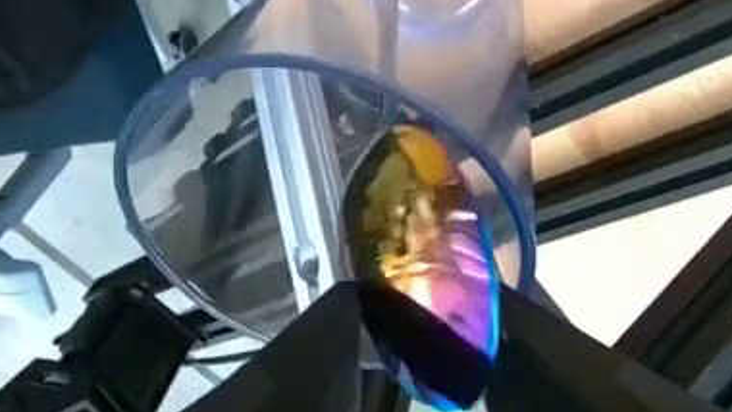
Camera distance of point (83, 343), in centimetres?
37.6 cm
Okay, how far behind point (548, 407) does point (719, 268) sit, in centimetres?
4.6 cm
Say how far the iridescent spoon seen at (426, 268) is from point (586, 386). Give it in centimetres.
3.3 cm
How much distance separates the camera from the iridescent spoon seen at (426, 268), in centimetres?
9.6 cm
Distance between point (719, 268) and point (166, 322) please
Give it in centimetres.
35.2 cm
